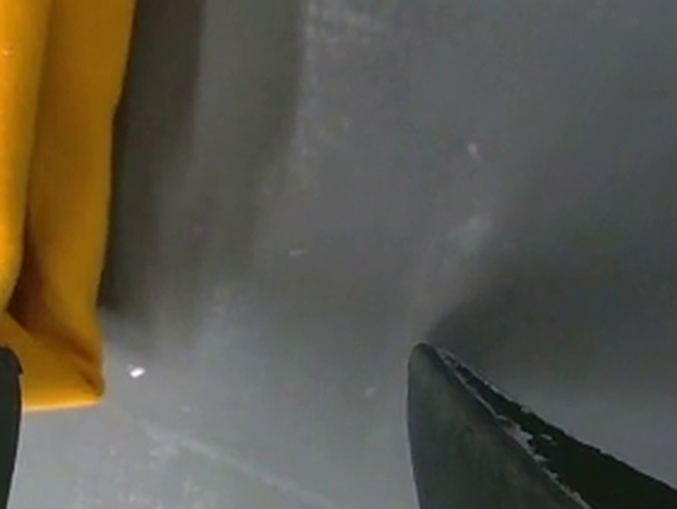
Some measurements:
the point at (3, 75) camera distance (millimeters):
122
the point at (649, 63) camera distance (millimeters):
128
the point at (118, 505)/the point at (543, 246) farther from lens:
point at (118, 505)
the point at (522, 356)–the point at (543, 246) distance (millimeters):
18
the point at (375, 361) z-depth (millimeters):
158
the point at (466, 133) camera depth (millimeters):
140
